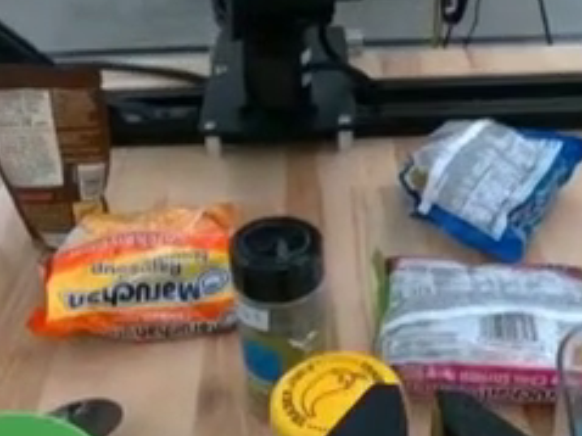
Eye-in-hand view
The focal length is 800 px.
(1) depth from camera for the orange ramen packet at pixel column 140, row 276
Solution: around 47.0 centimeters
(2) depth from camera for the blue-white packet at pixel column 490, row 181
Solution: around 52.1 centimeters
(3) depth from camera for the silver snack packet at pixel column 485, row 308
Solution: around 42.5 centimeters
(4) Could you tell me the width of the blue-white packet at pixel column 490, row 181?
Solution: around 9.8 centimeters
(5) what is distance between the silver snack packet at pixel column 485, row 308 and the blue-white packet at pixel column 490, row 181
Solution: around 12.6 centimeters
